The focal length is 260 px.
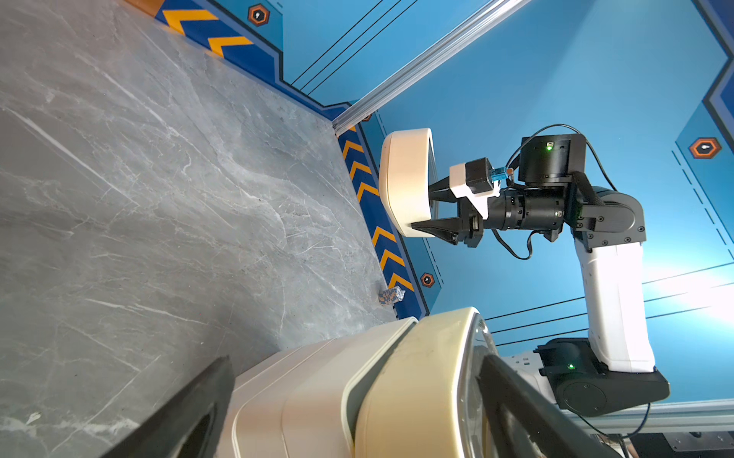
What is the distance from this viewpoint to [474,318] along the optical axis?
235mm

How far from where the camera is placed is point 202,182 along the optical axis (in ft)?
1.344

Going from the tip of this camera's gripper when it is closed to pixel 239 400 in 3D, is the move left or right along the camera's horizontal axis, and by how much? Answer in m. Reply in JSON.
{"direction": "left", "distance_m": 0.114}

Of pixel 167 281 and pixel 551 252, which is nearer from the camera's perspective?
pixel 167 281

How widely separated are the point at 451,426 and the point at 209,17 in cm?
68.7

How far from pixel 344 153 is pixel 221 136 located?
1.830ft

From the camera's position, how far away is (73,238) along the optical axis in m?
0.265

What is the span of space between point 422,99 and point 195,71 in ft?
2.063

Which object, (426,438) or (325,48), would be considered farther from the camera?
(325,48)

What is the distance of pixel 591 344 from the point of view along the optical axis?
422 millimetres

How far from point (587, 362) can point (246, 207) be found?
0.614 metres

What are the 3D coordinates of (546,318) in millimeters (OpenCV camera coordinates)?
(493, 231, 674)

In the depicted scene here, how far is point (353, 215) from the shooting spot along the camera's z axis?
2.606ft

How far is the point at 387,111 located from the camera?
0.893m

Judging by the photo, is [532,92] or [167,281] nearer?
[167,281]

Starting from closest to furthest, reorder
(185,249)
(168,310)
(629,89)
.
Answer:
(168,310) < (185,249) < (629,89)

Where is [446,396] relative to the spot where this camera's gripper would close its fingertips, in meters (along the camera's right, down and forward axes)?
(0.048, 0.039, 0.047)

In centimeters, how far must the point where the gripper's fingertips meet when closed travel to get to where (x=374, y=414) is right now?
8.4

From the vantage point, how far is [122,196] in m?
0.313

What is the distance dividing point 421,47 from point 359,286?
686mm

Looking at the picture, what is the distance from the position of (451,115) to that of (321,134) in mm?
405

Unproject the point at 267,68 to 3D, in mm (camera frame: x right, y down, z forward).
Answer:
(-233, -375, 657)

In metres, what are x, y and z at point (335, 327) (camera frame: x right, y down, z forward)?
(-0.051, 0.205, 0.546)

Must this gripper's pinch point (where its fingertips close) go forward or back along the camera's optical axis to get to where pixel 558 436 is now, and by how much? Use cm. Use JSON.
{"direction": "back", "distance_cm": 3.4}

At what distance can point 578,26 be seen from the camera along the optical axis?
2.072 feet

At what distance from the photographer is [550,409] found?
69 mm

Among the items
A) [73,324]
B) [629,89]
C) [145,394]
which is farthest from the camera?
[629,89]
